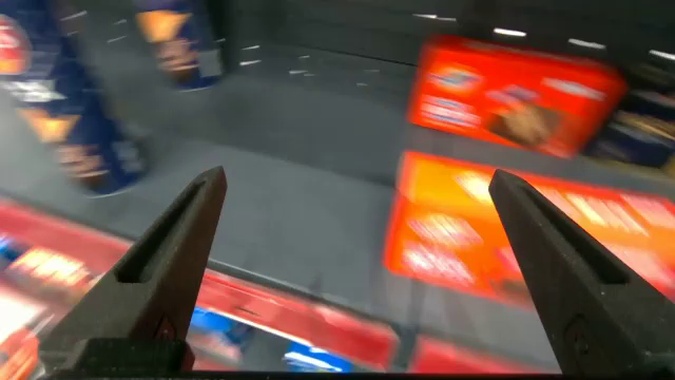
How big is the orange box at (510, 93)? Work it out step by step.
Actual size: about 21.4 cm
Edges: (418, 74), (606, 114)
Apparent size = sqrt((606 - 418)^2 + (114 - 74)^2) = 192 px
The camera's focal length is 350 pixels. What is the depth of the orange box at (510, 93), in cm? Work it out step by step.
Distance from the camera = focal length * actual size / apparent size = 350 * 21.4 / 192 = 39.0 cm
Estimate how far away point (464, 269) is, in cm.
26.4
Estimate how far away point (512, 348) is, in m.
0.256
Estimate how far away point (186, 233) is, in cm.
9.0
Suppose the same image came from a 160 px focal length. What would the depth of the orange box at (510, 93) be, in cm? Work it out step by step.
Distance from the camera = focal length * actual size / apparent size = 160 * 21.4 / 192 = 17.8 cm
